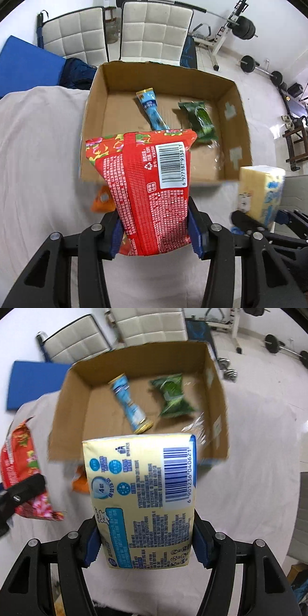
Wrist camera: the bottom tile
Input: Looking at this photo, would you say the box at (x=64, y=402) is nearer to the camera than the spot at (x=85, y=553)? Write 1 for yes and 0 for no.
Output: 0
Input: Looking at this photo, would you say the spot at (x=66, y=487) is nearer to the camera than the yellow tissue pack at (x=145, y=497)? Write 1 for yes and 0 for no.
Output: 0
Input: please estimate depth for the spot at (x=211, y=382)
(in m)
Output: From the viewpoint of this photo, the spot at (x=211, y=382) is 0.230 metres away.
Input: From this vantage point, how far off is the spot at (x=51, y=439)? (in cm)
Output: The z-distance from the camera to the spot at (x=51, y=439) is 25.3 centimetres.
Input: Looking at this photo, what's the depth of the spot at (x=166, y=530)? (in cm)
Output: In camera coordinates, the spot at (x=166, y=530) has a depth of 8.2 centimetres.
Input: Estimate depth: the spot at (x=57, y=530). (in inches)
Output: The distance between the lens and the spot at (x=57, y=530) is 12.4 inches.
